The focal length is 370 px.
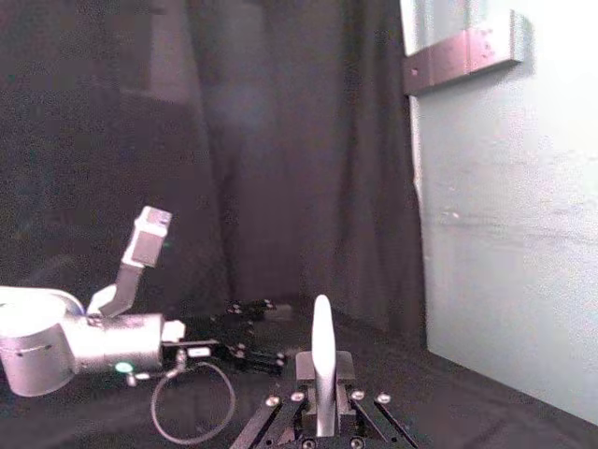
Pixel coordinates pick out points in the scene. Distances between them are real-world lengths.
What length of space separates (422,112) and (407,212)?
0.243 m

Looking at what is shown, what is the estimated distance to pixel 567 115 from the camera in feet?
2.057

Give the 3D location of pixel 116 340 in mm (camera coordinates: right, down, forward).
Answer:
(-183, 116, 367)

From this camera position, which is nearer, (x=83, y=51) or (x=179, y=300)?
(x=83, y=51)

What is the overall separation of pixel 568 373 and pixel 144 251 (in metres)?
0.769

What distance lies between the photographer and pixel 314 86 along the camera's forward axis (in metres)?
0.857

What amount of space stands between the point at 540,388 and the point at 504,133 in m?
0.510

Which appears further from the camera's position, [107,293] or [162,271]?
[162,271]

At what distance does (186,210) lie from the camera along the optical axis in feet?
2.657

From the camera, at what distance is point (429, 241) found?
0.915 metres

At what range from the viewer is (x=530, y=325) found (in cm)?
72.4

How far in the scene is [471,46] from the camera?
716mm

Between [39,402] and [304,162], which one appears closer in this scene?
[39,402]

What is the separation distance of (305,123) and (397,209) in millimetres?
306

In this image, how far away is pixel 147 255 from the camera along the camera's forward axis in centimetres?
33.3

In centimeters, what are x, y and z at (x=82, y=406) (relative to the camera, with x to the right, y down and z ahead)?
(-29.5, 24.7, 49.8)

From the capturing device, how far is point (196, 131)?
0.794 metres
